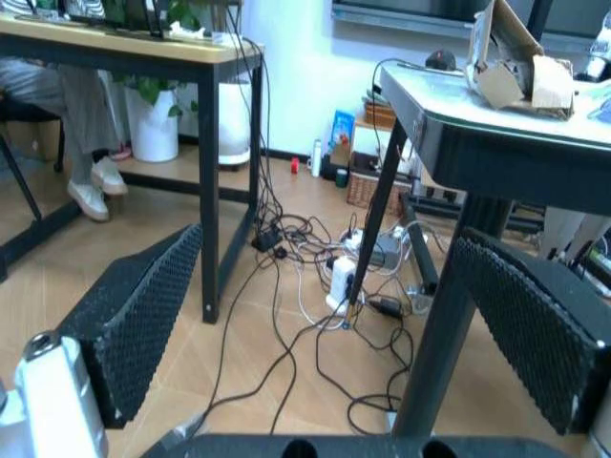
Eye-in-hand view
depth reading for the surface at (485, 352):
125 centimeters
camera proximity the surface at (449, 341) vs the surface at (377, 395):
the surface at (449, 341)
3D distance between the surface at (377, 395) and the surface at (39, 136):
251 centimeters
range the surface at (485, 352) to the surface at (474, 391):
21 centimeters
